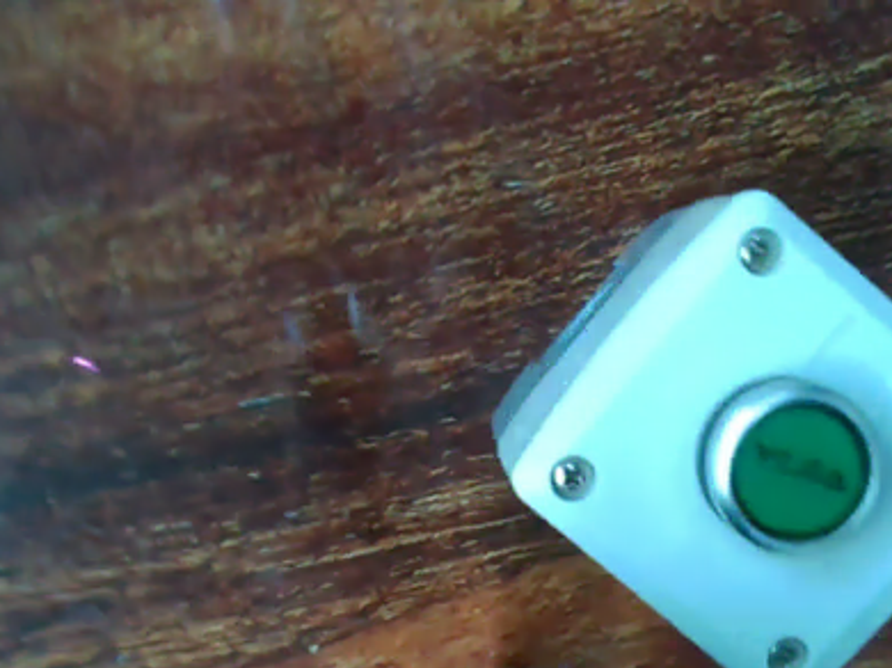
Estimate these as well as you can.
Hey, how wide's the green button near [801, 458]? around 0.023 m
